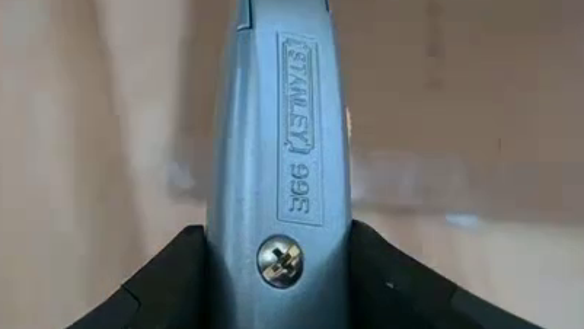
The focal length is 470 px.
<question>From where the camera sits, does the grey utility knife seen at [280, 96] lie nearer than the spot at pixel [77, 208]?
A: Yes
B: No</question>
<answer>A</answer>
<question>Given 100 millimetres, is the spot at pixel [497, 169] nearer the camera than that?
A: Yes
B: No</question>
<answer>B</answer>
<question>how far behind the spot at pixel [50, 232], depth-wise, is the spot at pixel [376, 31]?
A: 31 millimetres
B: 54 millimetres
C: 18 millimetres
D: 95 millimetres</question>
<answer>A</answer>
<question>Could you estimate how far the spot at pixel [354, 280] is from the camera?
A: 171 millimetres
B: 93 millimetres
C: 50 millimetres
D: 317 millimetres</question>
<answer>B</answer>
